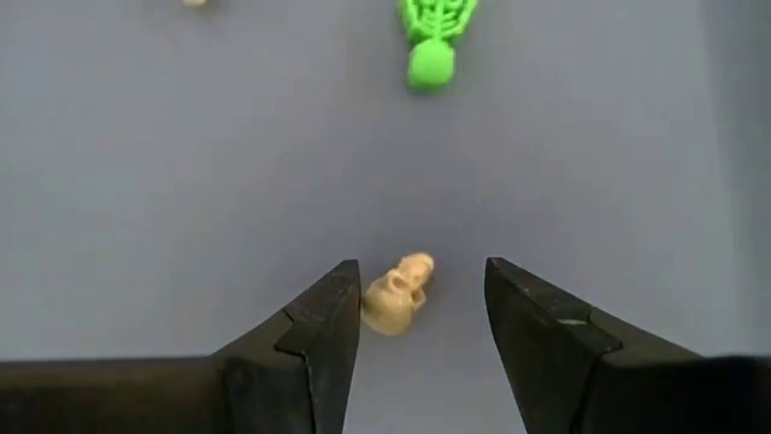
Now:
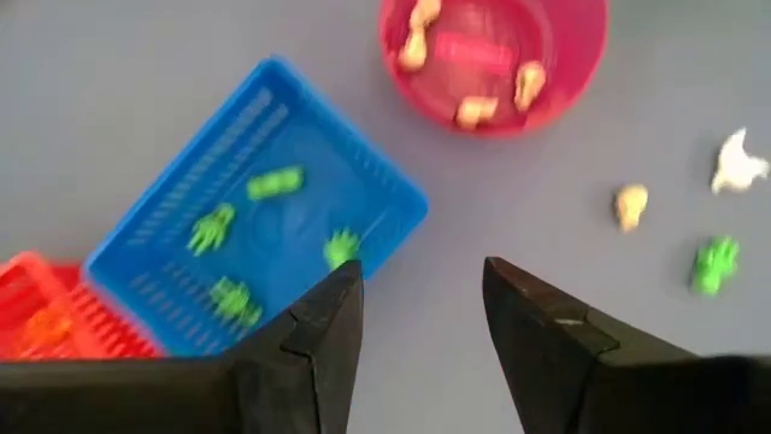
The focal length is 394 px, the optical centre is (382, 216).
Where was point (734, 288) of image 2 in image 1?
[509, 63]
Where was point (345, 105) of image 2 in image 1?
out of view
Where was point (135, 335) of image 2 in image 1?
out of view
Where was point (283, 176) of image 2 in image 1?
out of view
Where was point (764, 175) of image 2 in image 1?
out of view
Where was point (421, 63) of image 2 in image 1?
out of view
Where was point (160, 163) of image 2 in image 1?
out of view
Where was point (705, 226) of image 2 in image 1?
out of view
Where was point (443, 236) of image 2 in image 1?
out of view
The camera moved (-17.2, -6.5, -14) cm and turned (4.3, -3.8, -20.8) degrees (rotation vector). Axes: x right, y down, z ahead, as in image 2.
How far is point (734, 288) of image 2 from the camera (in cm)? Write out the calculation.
In image 1: (509, 63)
Lens distortion: small
With the camera's turn undone = (509, 63) rotated by (-4.3, 3.8, 20.8) degrees = (577, 151)
Shift in x = 577 - 734 = -157 px
Pixels from centre = 577 - 382 = 195 px
Depth = (focal length * move right - pixels from centre * move ahead) / shift = (394 * (-17.2) - 195 * (-14)) / (-157) = (-6776.8 - (-2730)) / (-157) = -4046.8 / (-157) = 25.8 cm
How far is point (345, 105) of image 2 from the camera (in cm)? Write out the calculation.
In image 1: out of view, so can't triangulate
Depth by eye ≈ 25.2 cm
